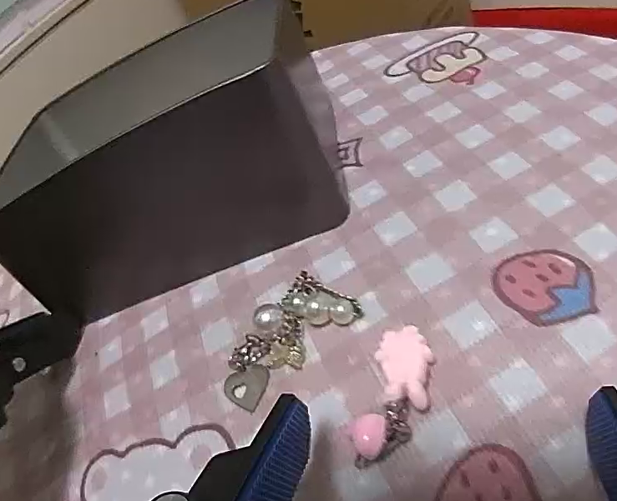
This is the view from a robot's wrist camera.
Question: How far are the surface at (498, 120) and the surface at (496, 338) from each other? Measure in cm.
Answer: approx. 10.3cm

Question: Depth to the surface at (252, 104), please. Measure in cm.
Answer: approx. 15.3cm

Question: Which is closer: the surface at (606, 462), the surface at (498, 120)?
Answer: the surface at (606, 462)

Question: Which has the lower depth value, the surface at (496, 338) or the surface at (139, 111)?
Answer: the surface at (496, 338)

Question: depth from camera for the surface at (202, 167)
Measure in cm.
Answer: approx. 16.7cm

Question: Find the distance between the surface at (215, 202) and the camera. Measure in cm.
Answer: approx. 17.7cm

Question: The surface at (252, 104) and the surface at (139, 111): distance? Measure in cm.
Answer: approx. 12.1cm

